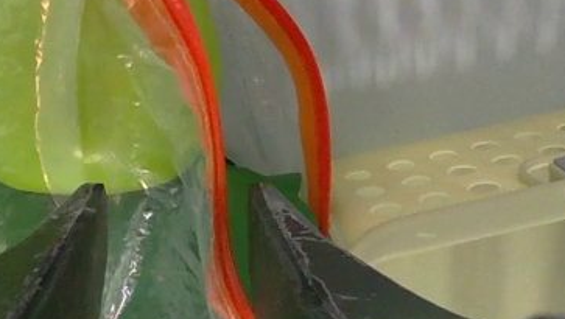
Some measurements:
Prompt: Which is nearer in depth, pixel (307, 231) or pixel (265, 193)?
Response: pixel (307, 231)

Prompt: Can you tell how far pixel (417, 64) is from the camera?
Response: approx. 0.249 m

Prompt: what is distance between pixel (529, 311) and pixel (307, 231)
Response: approx. 0.204 m

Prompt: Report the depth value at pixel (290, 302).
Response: approx. 0.091 m

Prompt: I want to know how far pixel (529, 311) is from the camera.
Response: approx. 0.292 m

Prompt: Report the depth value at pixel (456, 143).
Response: approx. 0.249 m

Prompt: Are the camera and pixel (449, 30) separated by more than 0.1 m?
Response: yes

